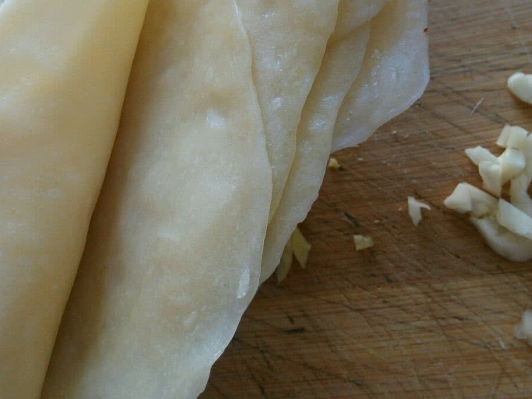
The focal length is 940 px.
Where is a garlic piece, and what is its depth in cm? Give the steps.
Location: (471, 200)
Edge pixels: (449, 196), (497, 206)
Apparent span = √((497 − 449)² + (206 − 196)²) = 49 px
Physical span ≈ 1.4 cm
Distance = focal length × physical span / apparent span = 940 × 1.4 / 49 = 26.9 cm
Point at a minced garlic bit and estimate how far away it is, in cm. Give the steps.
Location: (294, 252)
Edge pixels: (278, 281), (303, 235)
Apparent span = √((303 − 278)² + (281 − 235)²) = 52 px
Physical span ≈ 1.5 cm
Distance = focal length × physical span / apparent span = 940 × 1.5 / 52 = 27.1 cm
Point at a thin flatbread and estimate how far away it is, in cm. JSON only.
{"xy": [158, 215], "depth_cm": 21.4}
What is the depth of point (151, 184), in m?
0.218
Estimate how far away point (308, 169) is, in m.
0.211
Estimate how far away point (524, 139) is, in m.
0.266
